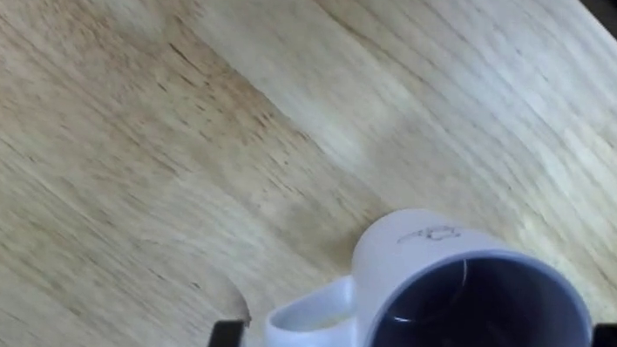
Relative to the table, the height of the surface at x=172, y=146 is 0.0 cm.
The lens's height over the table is 33.9 cm.
